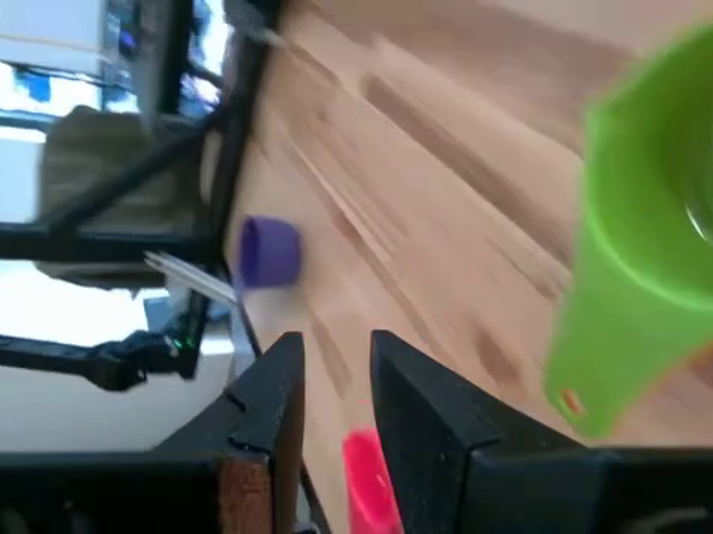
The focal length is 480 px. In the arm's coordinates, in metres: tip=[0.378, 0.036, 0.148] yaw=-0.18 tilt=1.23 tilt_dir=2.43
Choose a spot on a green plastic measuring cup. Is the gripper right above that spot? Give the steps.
Green plastic measuring cup: pixel (664, 297)
Spot straight below the gripper: (649, 346)
Gap right in the picture ≈ 0.012 m
Gap up in the picture ≈ 0.014 m
Picture right, in the arm's axes = (cos(yaw), sin(yaw)) = (cos(-0.18), sin(-0.18)) = (0.984, -0.179)
Picture up, in the arm's axes = (-sin(yaw), cos(yaw)) = (0.179, 0.984)
Move = gap right × picture right + gap up × picture up = 0.012 × (0.984, -0.179) + 0.014 × (0.179, 0.984) = (0.014, 0.012) m
Target = tip + move = (0.378, 0.036) + (0.014, 0.012) = (0.392, 0.048) m
Length of the move = √(0.014² + 0.012²) = 0.018 m
Lined up (within 0.02 m)? 0.018 < 0.02, so yes
